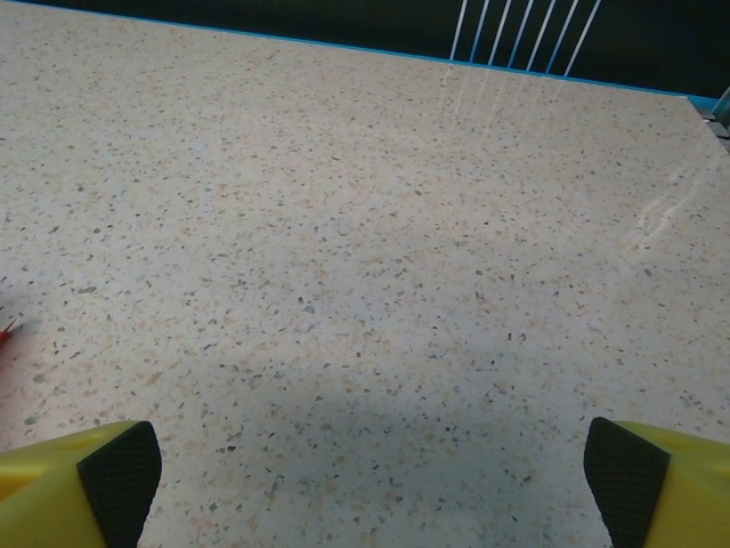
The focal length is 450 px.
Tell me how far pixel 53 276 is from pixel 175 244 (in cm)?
5.4

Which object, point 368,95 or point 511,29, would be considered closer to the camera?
point 368,95

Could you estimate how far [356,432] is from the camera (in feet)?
0.563

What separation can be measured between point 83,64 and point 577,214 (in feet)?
1.186

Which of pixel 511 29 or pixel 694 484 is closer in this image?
pixel 694 484

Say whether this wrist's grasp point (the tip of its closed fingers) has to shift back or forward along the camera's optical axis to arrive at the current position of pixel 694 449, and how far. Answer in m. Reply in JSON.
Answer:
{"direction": "back", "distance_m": 0.019}

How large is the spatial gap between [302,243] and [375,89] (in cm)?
17.5

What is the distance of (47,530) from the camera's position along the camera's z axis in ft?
0.206

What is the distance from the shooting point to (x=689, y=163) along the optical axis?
323 millimetres

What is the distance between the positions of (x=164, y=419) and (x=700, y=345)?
245 mm

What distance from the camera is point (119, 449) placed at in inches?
3.12

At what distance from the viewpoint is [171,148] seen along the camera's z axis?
10.70 inches

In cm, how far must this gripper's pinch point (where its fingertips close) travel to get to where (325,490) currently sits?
7.7

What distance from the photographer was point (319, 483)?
0.158 metres

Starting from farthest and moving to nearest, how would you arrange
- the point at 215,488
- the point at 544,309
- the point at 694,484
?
the point at 544,309 → the point at 215,488 → the point at 694,484

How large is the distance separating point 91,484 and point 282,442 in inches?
3.90

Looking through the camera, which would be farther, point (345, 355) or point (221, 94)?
point (221, 94)

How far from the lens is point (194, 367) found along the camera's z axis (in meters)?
0.182

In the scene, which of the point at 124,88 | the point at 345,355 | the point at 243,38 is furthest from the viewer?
the point at 243,38

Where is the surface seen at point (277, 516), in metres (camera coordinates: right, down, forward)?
(-0.030, 0.080, 0.150)

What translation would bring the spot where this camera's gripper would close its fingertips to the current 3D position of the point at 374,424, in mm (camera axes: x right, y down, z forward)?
(2, 22, 81)

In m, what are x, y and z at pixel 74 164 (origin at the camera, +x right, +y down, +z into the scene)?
(-0.167, -0.065, 0.253)

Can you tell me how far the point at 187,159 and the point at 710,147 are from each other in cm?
38.2

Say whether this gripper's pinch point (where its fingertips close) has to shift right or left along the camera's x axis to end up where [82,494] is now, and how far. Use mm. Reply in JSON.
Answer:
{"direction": "left", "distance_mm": 46}

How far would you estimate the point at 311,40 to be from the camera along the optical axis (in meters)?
0.409

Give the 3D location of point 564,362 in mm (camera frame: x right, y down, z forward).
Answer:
(89, 38, 202)

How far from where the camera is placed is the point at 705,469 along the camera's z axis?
0.223ft
